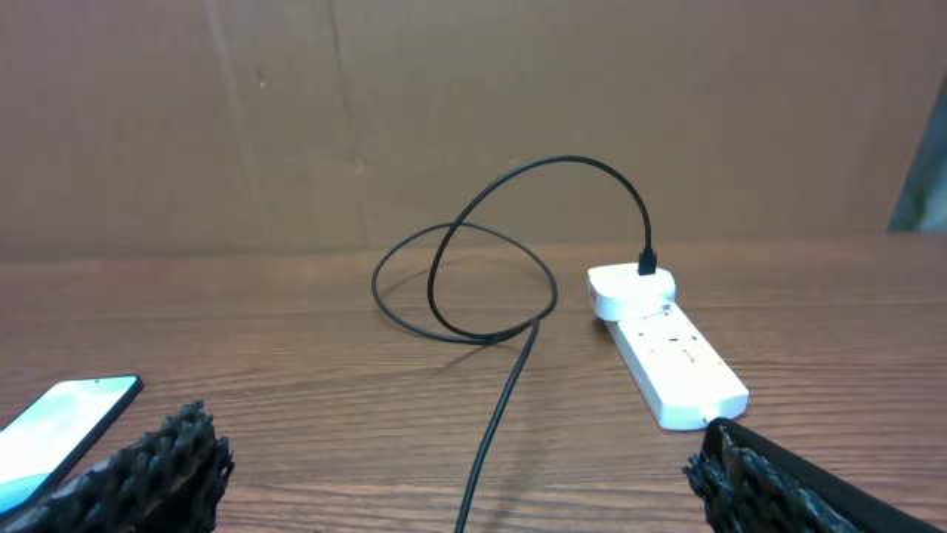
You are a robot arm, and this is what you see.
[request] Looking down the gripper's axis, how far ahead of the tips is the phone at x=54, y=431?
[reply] about 0.196 m
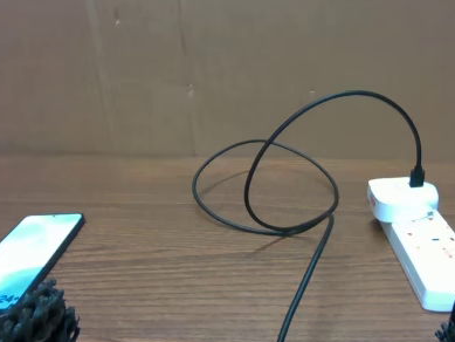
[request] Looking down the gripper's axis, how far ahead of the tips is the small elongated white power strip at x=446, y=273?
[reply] about 0.197 m
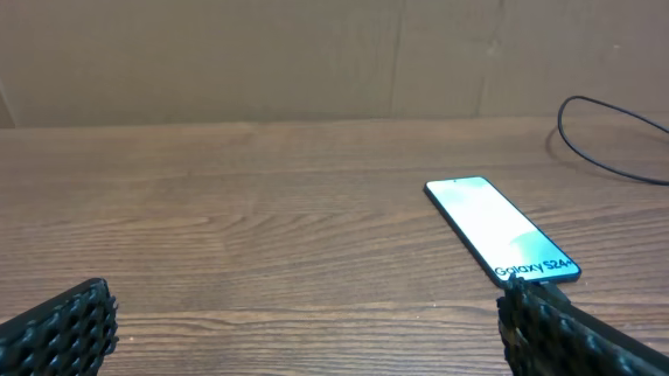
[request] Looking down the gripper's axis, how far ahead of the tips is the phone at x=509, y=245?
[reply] about 0.207 m
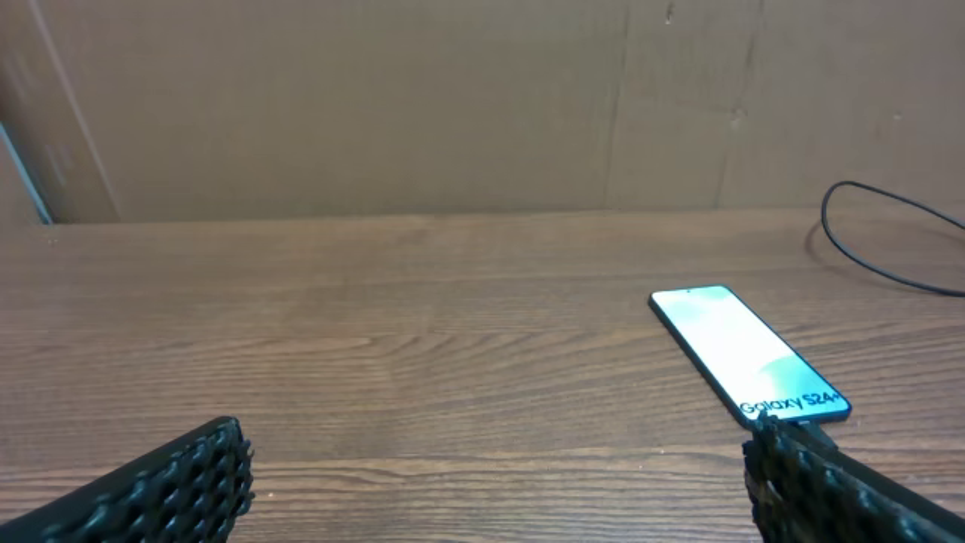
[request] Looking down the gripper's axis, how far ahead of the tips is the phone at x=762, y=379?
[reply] about 0.202 m
